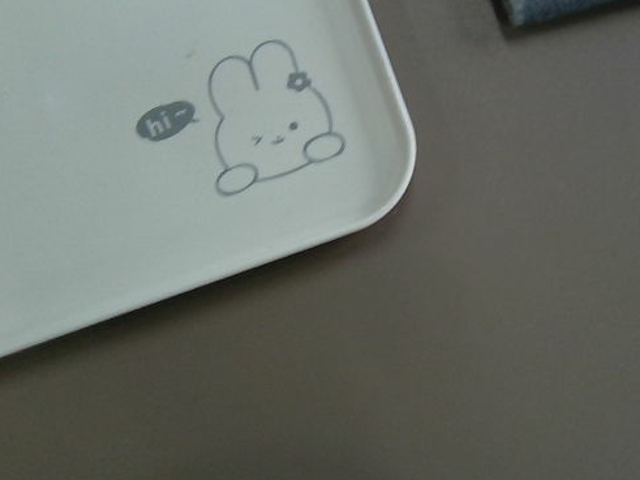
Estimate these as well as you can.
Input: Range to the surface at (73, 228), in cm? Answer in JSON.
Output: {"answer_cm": 28.0}
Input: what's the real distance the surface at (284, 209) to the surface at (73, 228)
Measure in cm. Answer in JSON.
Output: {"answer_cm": 9.7}
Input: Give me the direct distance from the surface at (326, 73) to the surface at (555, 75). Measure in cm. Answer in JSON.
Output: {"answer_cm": 10.2}
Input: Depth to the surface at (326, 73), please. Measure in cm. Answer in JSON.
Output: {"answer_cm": 27.2}
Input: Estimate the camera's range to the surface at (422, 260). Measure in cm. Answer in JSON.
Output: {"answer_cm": 25.5}
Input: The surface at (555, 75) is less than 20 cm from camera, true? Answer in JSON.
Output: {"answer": false}
